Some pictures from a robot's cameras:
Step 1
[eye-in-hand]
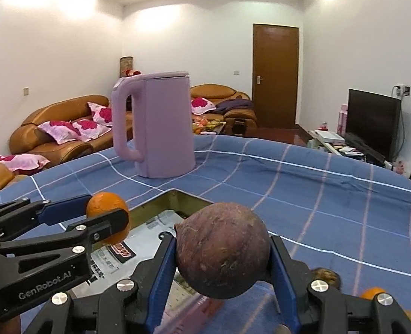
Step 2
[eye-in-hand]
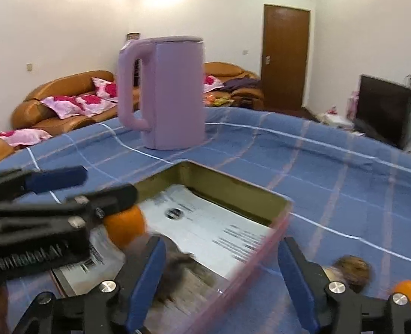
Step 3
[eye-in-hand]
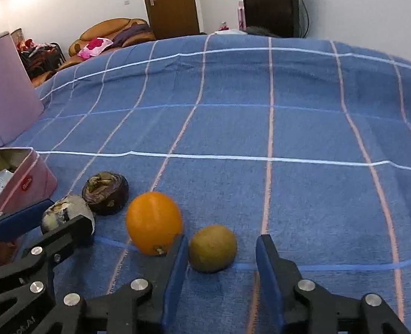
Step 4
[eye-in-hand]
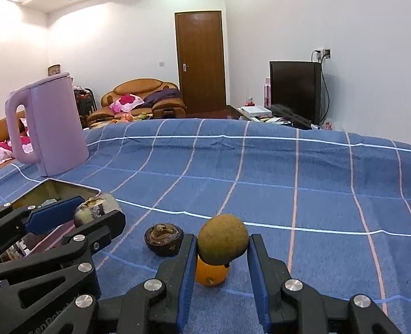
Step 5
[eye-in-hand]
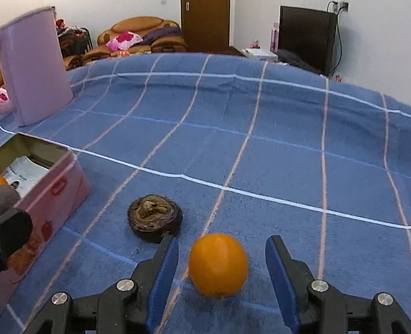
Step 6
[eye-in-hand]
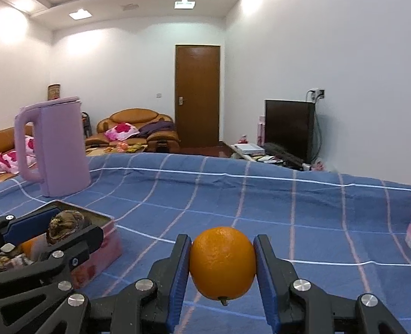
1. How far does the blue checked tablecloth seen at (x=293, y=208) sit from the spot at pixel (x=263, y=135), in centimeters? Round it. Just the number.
206
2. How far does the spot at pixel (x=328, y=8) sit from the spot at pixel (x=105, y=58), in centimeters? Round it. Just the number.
393
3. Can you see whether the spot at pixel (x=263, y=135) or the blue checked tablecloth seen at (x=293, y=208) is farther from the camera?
spot at pixel (x=263, y=135)
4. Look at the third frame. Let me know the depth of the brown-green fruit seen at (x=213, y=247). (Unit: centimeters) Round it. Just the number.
12
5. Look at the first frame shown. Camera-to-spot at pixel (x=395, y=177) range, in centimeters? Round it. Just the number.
31
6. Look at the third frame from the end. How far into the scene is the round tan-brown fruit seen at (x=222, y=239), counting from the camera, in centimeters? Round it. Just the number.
11
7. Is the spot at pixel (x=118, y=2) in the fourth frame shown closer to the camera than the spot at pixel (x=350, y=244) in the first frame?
no
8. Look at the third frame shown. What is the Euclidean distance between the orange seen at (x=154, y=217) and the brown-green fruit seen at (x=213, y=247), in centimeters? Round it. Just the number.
4
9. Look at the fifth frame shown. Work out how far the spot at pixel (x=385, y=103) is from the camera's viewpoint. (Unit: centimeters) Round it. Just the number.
24
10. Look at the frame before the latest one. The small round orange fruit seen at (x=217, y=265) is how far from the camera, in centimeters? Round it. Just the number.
12
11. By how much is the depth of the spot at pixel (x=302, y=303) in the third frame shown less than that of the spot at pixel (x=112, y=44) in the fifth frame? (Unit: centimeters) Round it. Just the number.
277
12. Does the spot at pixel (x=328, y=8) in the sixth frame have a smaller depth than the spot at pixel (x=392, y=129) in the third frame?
no
